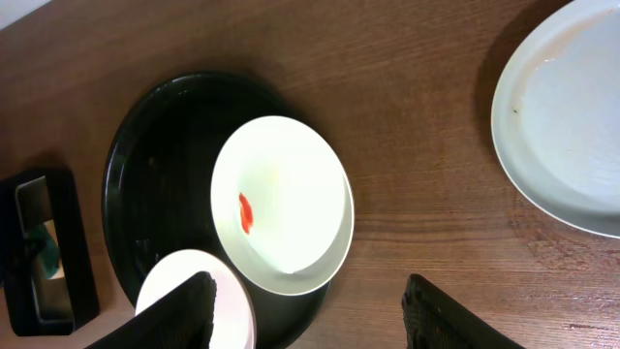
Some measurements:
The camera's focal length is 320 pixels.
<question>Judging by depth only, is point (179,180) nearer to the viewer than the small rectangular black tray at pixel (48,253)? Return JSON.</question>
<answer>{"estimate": true}</answer>
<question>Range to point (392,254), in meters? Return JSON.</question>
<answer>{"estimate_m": 0.318}</answer>
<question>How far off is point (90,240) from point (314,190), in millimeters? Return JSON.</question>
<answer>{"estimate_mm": 414}</answer>
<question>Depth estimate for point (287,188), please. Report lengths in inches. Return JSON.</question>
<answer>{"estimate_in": 13.8}</answer>
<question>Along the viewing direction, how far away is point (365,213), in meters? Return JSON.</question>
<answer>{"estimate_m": 0.328}</answer>
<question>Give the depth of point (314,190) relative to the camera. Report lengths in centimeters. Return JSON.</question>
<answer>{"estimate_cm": 33.6}</answer>
